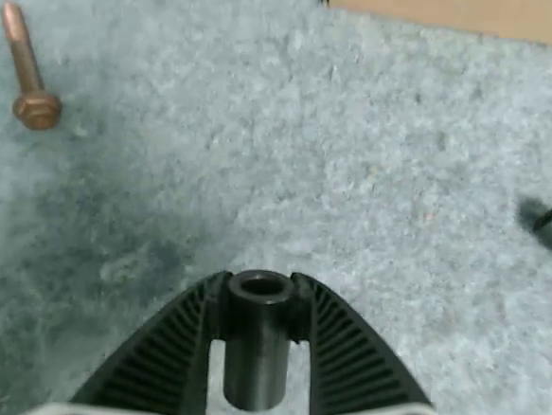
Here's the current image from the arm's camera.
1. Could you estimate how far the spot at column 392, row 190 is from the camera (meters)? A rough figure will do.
About 0.20 m
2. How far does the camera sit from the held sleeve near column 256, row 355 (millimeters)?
About 115 mm
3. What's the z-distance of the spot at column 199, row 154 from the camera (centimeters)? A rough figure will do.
About 21 cm
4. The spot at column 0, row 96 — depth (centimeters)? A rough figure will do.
About 21 cm
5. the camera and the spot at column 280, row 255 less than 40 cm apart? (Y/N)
Y
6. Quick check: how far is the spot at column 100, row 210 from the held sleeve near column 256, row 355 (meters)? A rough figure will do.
About 0.12 m
